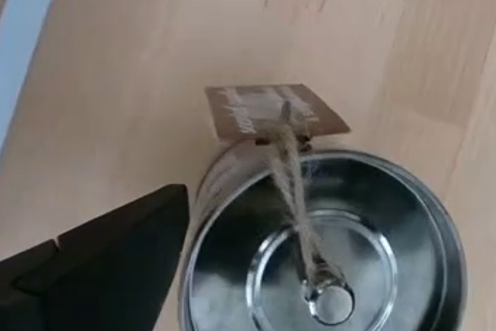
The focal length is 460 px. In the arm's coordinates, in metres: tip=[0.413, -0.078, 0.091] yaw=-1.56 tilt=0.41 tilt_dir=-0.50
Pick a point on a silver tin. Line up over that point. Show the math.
Silver tin: at (322, 256)
Going straight down, the gripper lands at: (334, 197)
Offset right in the image: about -0.003 m
Offset up in the image: about -0.015 m
Image right, in the arm's axes = (cos(yaw), sin(yaw)) = (cos(-1.56), sin(-1.56)) = (0.011, -1.000)
Image up, in the arm's axes = (-sin(yaw), cos(yaw)) = (1.000, 0.011)
Move = offset right * image right + offset up * image up = -0.003 * (0.011, -1.000) + (-0.015) * (1.000, 0.011) = (-0.015, 0.003) m
New position = tip + move = (0.413, -0.078) + (-0.015, 0.003) = (0.398, -0.075) m
Length of the move = sqrt((-0.015)^2 + 0.003^2) = 0.015 m
Lined up already (within 0.02 m)? 0.015 < 0.02, so yes
